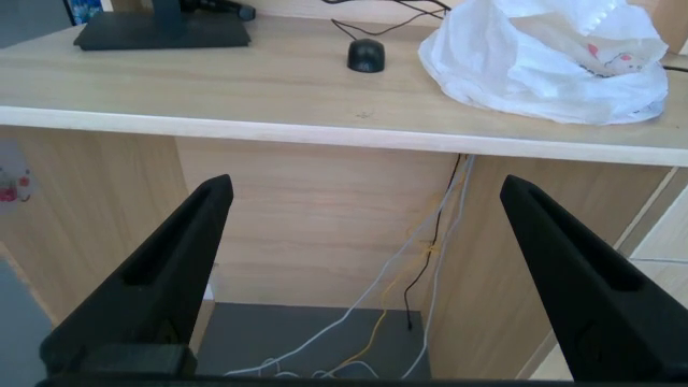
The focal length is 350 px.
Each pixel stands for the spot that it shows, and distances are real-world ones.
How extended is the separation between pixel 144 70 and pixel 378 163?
558 mm

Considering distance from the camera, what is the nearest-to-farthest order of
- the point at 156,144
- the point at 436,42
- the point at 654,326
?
1. the point at 654,326
2. the point at 436,42
3. the point at 156,144

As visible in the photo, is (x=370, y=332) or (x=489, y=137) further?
(x=370, y=332)

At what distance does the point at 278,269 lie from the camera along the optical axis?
1.124 m

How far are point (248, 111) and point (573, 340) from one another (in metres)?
0.312

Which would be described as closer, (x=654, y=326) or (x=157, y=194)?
(x=654, y=326)

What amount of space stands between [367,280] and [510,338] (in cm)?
52.6

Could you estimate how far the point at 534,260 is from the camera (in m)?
0.111

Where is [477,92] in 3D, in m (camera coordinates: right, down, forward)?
(0.146, -0.116, 0.375)

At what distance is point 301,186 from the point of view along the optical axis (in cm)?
91.2

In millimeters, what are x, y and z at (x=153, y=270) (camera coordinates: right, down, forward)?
(-48, 17, 90)

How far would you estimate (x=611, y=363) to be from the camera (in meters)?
0.078

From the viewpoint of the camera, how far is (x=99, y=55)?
1.479 feet

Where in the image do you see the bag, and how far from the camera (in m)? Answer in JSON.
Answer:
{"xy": [554, 54], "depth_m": 0.298}

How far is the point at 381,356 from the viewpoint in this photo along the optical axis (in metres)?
1.104

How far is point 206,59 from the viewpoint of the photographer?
463 millimetres

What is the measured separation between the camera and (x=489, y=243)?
2.463 feet

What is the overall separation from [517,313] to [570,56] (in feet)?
1.440
